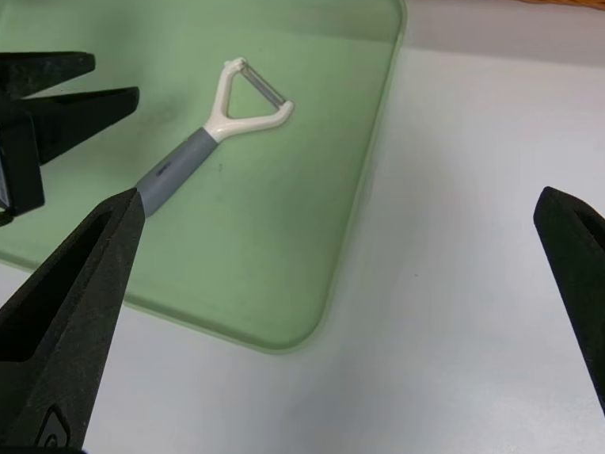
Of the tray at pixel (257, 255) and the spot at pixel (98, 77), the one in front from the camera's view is the tray at pixel (257, 255).
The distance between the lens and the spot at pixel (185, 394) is 35 cm.
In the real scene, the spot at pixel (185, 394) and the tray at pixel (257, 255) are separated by 11 cm, point to point.
